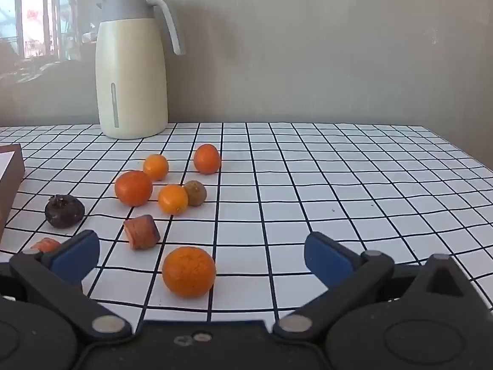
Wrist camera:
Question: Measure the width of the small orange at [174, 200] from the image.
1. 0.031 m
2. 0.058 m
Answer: 1

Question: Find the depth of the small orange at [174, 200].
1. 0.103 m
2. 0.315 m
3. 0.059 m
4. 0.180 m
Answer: 2

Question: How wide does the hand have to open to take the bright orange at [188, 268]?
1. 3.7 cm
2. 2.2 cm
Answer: 1

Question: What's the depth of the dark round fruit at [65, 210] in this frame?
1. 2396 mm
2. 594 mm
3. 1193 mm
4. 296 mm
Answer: 4

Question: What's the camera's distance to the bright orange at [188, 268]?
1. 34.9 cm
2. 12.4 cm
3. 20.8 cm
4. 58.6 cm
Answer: 3

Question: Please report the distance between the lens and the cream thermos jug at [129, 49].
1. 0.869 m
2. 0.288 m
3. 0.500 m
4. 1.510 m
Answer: 3

